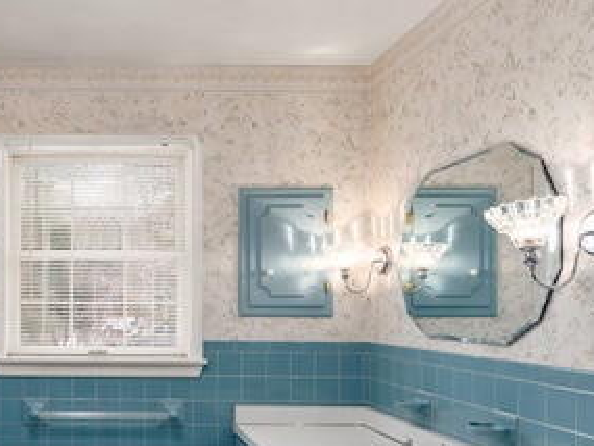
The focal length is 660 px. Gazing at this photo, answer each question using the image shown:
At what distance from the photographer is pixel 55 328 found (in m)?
2.91

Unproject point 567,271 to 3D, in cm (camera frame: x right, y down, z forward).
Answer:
(71, 14, 195)

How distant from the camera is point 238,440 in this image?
288 cm

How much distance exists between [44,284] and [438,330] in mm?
1713

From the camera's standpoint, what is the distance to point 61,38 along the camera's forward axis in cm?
269

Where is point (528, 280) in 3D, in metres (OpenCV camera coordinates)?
(0.65, 0.17, 2.07)

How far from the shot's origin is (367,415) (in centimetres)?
302

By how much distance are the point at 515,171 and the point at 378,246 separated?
101 centimetres

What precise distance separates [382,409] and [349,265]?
648mm

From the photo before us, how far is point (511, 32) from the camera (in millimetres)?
2274

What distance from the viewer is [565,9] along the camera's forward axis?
80.4 inches

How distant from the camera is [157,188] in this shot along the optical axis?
10.1 ft

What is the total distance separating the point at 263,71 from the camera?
124 inches

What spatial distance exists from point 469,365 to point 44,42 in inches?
81.7

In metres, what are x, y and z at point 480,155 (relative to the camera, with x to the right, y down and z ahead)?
(0.58, -0.21, 2.37)

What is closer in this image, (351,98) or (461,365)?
(461,365)

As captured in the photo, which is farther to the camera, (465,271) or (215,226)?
(215,226)

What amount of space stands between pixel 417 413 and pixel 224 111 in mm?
1562

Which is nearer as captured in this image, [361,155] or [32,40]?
[32,40]

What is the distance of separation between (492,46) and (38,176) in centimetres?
192

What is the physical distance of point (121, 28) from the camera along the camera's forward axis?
2.65 m
